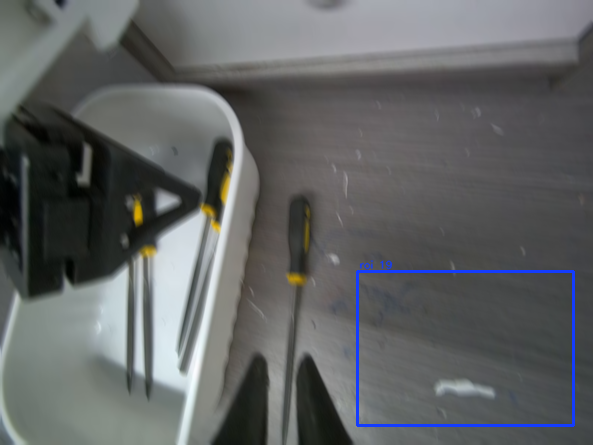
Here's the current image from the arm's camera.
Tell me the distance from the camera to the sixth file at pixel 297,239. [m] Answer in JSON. {"estimate_m": 0.183}
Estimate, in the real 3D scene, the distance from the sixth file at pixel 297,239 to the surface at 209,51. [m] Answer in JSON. {"estimate_m": 0.153}
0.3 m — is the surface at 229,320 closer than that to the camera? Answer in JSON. {"estimate": true}
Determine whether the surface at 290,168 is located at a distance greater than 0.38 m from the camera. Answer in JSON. {"estimate": false}
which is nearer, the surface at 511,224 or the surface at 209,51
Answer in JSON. {"estimate": "surface at 511,224"}
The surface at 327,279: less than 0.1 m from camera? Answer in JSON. {"estimate": false}
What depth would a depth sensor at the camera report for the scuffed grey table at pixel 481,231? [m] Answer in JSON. {"estimate_m": 0.170}
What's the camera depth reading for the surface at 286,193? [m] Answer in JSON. {"estimate_m": 0.205}
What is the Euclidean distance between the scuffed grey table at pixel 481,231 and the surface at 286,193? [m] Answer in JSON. {"estimate_m": 0.138}
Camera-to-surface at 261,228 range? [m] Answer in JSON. {"estimate_m": 0.206}
